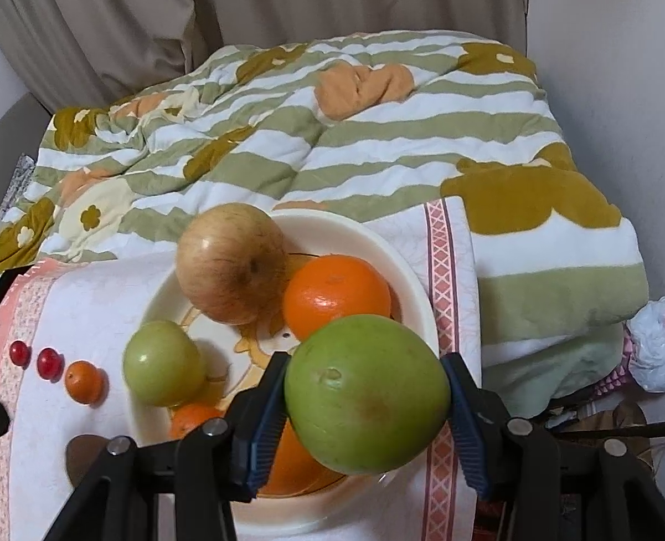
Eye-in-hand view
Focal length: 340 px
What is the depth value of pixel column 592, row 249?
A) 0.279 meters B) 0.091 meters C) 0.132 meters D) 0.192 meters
A
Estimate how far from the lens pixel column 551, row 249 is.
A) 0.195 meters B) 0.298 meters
B
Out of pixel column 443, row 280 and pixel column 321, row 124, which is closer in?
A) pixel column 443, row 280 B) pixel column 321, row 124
A
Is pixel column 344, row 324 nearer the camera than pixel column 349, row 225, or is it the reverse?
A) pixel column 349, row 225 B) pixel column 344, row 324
B
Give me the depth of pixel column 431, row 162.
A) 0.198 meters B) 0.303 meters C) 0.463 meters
C
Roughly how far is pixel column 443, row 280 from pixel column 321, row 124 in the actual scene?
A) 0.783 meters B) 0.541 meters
B
